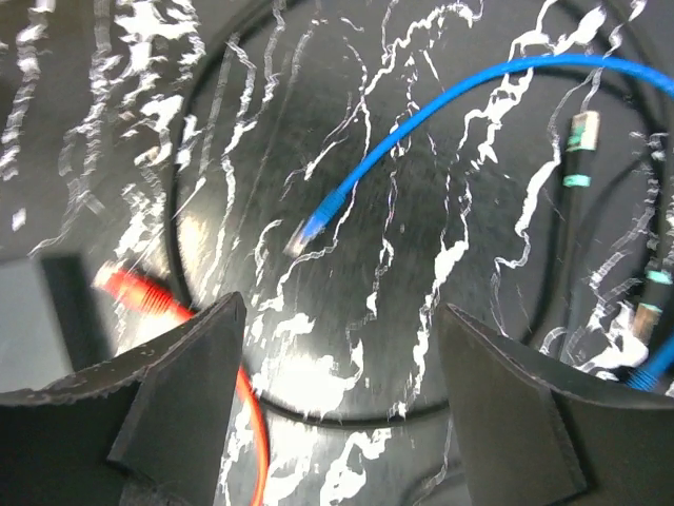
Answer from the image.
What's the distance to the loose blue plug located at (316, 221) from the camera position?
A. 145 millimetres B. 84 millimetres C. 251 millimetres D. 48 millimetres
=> C. 251 millimetres
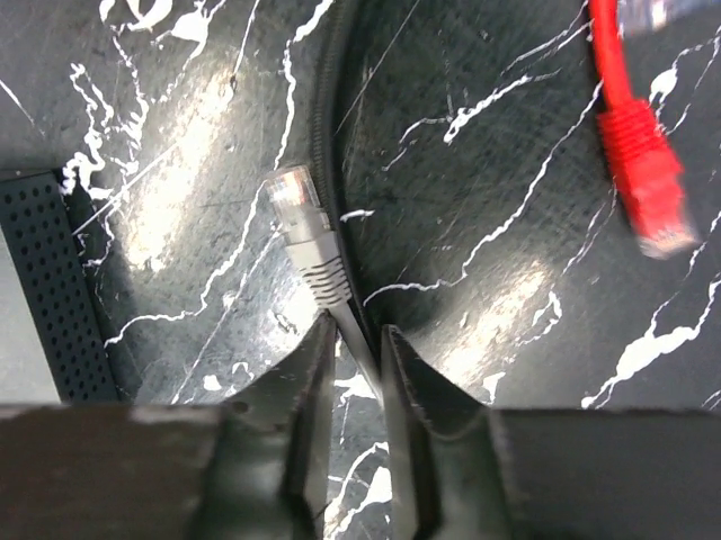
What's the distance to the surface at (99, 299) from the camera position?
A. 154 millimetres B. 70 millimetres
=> A. 154 millimetres
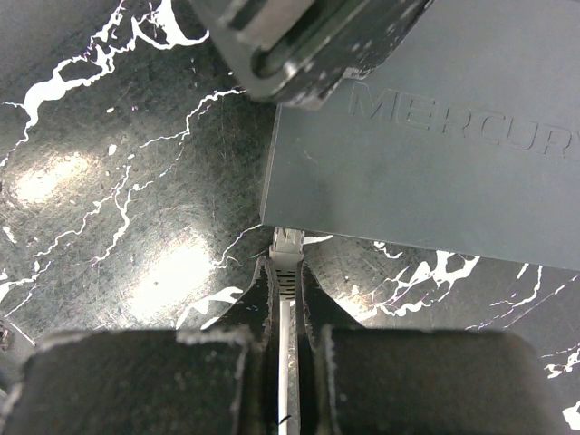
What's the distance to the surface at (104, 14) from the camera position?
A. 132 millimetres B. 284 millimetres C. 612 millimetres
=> A. 132 millimetres
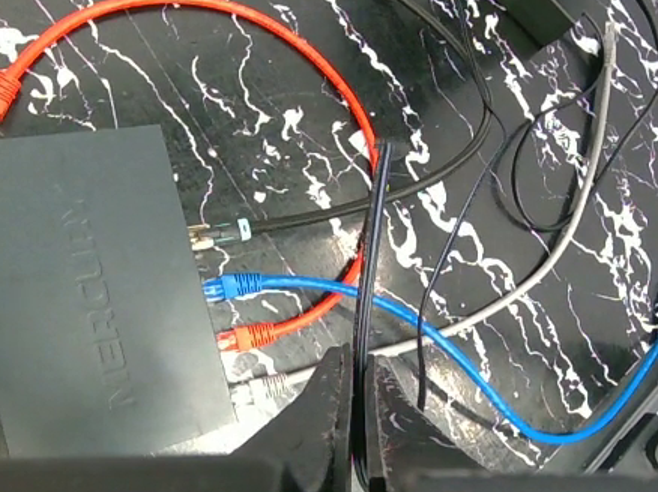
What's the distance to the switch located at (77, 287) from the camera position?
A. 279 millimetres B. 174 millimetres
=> A. 279 millimetres
